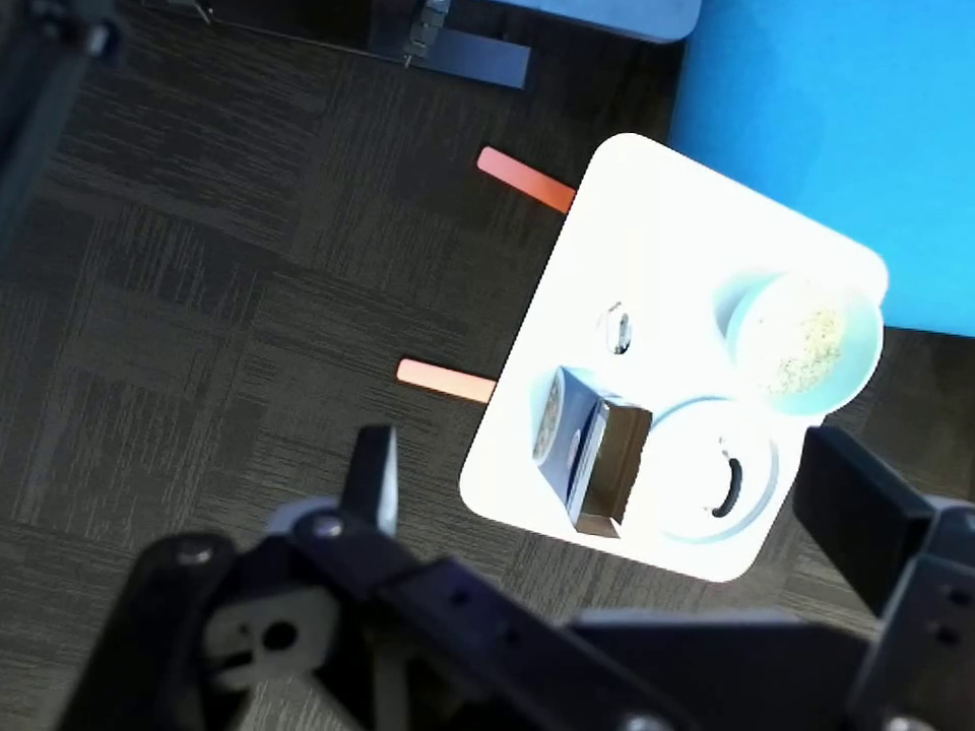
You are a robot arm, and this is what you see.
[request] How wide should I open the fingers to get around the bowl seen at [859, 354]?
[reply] About 14.6 centimetres, judging by the image.
